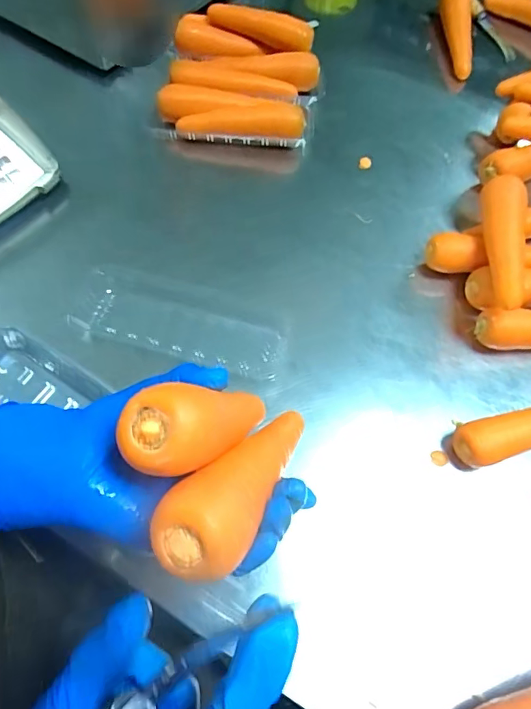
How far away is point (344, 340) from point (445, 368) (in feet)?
0.370

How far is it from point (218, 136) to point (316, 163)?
0.466ft

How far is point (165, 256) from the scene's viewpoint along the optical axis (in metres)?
0.575

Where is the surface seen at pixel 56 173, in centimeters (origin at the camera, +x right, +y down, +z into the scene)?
(-27.0, -23.3, 60.1)

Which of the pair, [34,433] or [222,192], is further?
[222,192]

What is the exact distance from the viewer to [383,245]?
2.007 ft

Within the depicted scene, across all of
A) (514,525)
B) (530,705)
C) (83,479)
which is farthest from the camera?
(514,525)

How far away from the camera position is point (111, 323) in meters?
0.531

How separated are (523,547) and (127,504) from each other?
0.403m

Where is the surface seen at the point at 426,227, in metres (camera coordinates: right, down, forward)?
(0.207, -0.165, 0.628)

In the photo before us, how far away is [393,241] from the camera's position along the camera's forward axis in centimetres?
61.4

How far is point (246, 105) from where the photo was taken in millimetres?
678

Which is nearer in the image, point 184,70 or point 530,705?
point 530,705

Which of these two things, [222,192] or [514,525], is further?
[222,192]

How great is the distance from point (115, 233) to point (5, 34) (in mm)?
501

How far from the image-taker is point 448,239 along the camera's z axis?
56.0cm

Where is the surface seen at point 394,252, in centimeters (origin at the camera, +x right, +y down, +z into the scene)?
(16.1, -12.8, 60.5)

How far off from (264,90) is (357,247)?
290 mm

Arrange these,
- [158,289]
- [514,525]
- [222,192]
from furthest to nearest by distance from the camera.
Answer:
[222,192]
[158,289]
[514,525]

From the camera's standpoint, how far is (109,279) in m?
0.549

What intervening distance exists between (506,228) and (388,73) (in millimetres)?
425

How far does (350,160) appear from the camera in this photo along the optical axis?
26.59 inches
